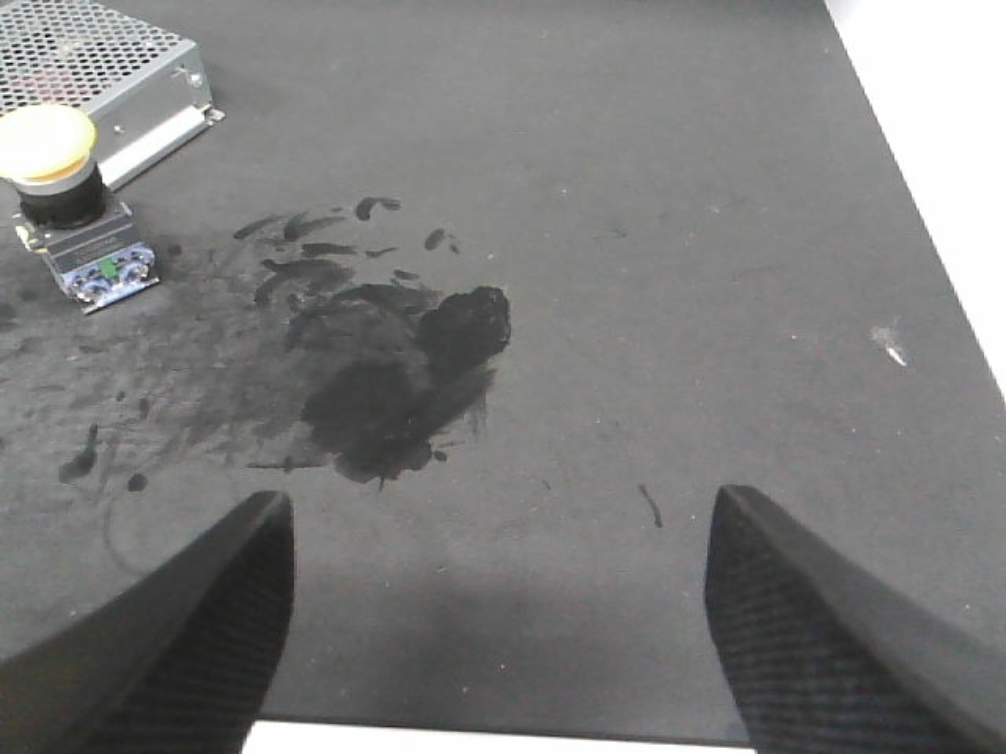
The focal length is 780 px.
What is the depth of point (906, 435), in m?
0.303
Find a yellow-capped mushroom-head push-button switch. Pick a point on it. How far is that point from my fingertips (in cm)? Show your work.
Where the fingertips would meet: pixel (504, 545), depth ≈ 12.0 cm
Yellow-capped mushroom-head push-button switch: pixel (47, 140), depth ≈ 28.0 cm
Ahead = object depth − fingertip depth = 28.0 − 12.0 = 16.0 cm
Right of the fingertips ≈ -16.3 cm
Down from the fingertips ≈ -10.6 cm
Straight-line distance = √(ahead² + right² + down²) = √(16.0² + (-16.3)² + (-10.6)²) = 25.2 cm
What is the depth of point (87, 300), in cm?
32.5
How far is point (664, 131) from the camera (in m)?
0.424
